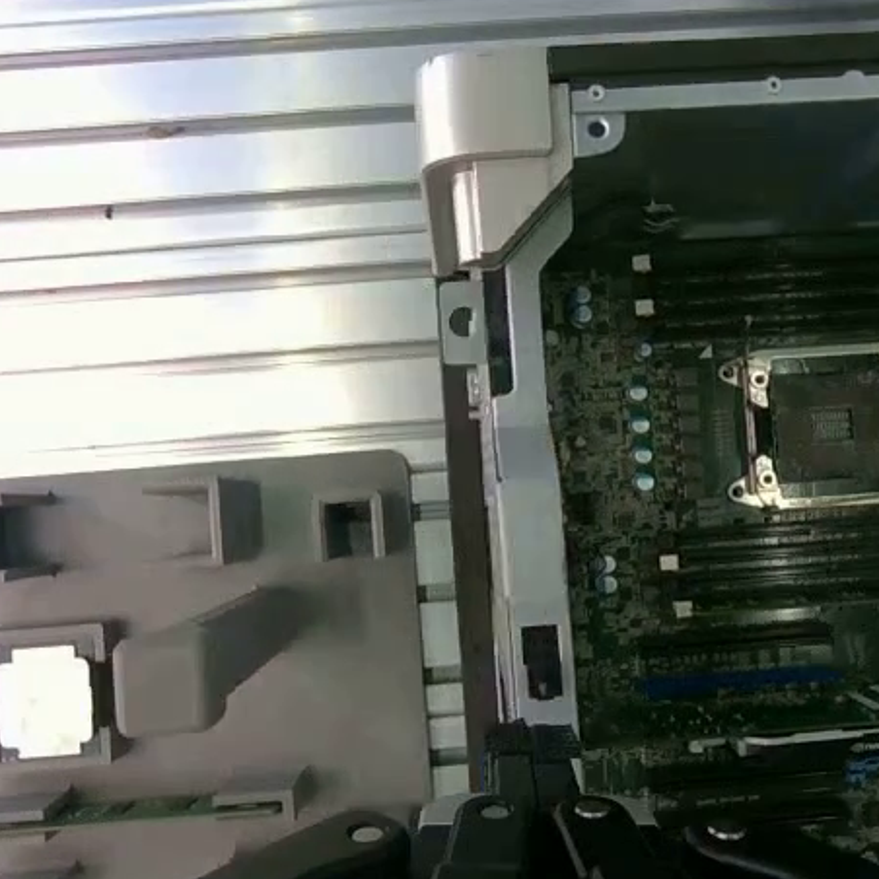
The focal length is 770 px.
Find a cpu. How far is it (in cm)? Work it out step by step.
Pixel: (47, 697)
Endpoints: (39, 648), (48, 757)
Apparent span = sqrt((48 - 39)^2 + (757 - 648)^2) = 109 px
True span: about 4.9 cm
Depth = focal length * true span / apparent span = 770 * 4.9 / 109 = 34.6 cm
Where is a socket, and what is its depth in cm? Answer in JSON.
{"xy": [825, 424], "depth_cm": 36.0}
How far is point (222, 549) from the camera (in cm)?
32.8
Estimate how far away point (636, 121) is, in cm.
21.8
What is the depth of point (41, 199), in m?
0.376
